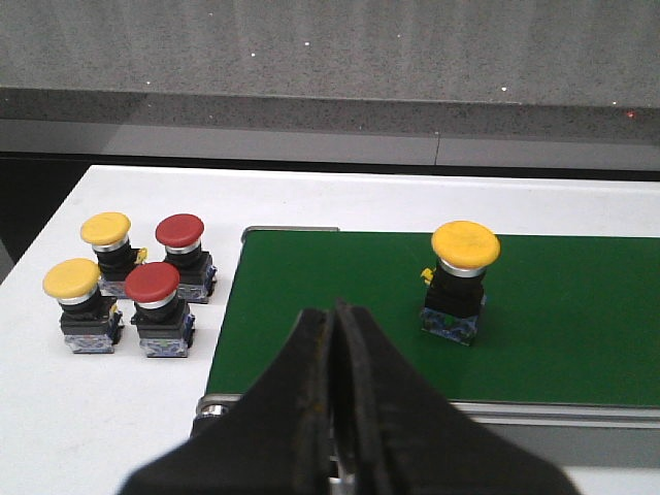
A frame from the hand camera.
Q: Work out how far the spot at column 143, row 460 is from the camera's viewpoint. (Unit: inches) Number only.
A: 13.3
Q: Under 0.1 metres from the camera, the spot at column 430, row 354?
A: No.
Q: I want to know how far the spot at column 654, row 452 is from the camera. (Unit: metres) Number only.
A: 0.326
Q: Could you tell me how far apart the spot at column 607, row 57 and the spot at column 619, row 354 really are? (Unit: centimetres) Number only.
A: 43.9
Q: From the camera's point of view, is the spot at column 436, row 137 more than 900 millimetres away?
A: No.
